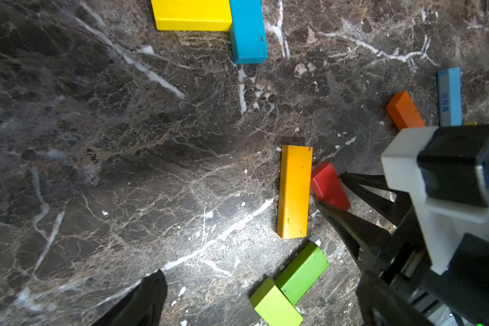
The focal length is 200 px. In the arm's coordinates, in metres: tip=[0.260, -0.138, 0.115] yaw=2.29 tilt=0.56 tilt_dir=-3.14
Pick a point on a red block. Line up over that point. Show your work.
Red block: pixel (324, 181)
Going straight down, the gripper lands at: (217, 219)
Gap right in the picture ≈ 0.115 m
Gap up in the picture ≈ 0.031 m
Picture right, in the arm's axes = (cos(yaw), sin(yaw)) = (cos(2.29), sin(2.29)) = (-0.659, 0.752)
Picture up, in the arm's axes = (-sin(yaw), cos(yaw)) = (-0.752, -0.659)
Move = gap right × picture right + gap up × picture up = 0.115 × (-0.659, 0.752) + 0.031 × (-0.752, -0.659) = (-0.099, 0.066) m
New position = tip + move = (0.260, -0.138) + (-0.099, 0.066) = (0.161, -0.072) m
Distance to move = √((-0.099)² + 0.066²) = 0.119 m
Lined up to begin with (within 0.02 m)? 0.119 ≥ 0.02, so no
